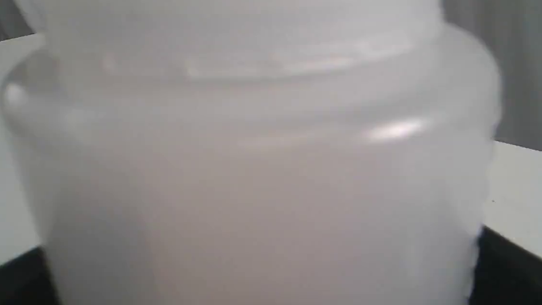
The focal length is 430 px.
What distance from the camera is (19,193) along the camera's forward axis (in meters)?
0.283

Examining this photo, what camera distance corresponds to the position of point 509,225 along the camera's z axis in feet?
0.852

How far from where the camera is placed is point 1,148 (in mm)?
337

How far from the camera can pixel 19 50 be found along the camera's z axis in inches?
22.96
